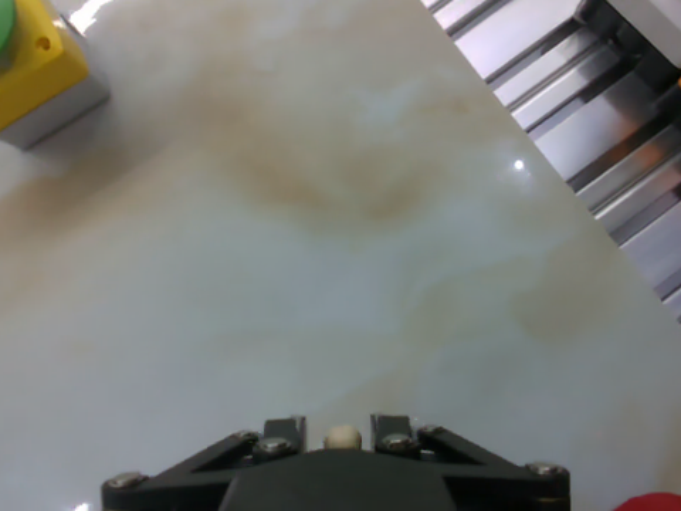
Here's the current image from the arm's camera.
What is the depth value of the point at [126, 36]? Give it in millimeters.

400mm

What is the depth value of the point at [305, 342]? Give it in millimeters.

372mm

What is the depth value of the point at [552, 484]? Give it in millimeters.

120mm

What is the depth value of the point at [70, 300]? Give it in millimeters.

381mm

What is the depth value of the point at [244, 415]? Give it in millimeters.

369mm

